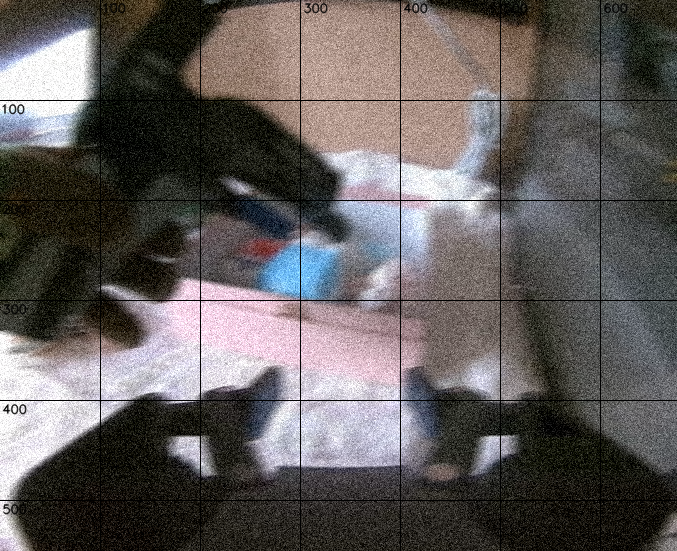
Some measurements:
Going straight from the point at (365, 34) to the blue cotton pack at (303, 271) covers 0.315 m.
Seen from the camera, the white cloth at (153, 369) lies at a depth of 0.238 m.
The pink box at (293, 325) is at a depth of 0.223 m.
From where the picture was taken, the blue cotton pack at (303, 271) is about 0.266 m away.
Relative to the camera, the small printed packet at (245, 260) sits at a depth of 0.314 m.
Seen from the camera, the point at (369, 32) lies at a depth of 0.340 m.
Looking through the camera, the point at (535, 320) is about 0.252 m away.
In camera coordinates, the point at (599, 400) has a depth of 0.148 m.
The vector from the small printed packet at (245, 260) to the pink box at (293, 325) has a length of 0.118 m.
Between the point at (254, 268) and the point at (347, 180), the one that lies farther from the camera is the point at (347, 180).
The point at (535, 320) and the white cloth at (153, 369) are 0.323 m apart.
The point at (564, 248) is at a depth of 0.228 m.
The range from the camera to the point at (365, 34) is 0.343 m.
